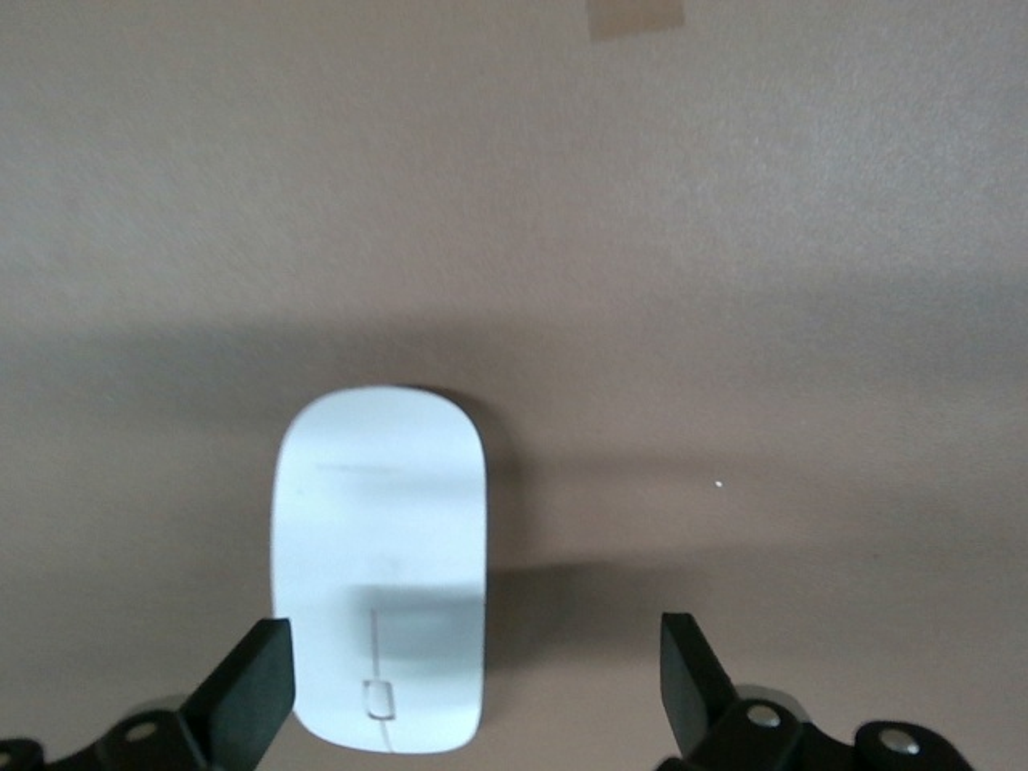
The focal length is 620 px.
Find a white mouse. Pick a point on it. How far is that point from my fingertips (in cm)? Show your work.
Where the fingertips would meet: at (479, 627), depth ≈ 16.4 cm
White mouse: at (379, 477), depth ≈ 16.8 cm
Ahead = object depth − fingertip depth = 16.8 − 16.4 = 0.4 cm
Right of the fingertips ≈ -2.7 cm
Down from the fingertips ≈ -3.9 cm
Straight-line distance = √(ahead² + right² + down²) = √(0.4² + (-2.7)² + (-3.9)²) = 4.8 cm
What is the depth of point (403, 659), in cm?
17.7
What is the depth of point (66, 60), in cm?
16.6
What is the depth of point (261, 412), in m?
0.181
